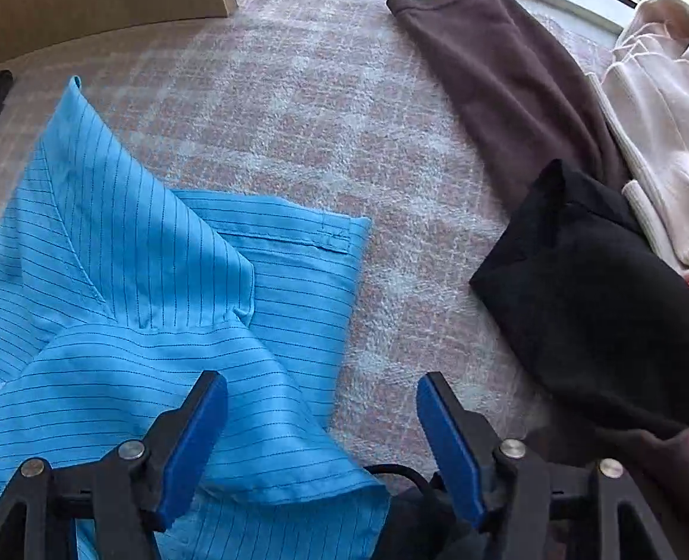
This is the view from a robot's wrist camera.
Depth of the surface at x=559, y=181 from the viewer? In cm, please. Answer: 15.9cm.
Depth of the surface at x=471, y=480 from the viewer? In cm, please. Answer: 6.8cm.
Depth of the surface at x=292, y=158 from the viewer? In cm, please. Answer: 19.2cm.
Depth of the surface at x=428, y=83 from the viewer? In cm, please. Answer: 19.6cm.
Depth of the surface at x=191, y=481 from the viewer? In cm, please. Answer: 7.5cm.
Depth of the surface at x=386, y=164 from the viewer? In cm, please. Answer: 18.6cm.
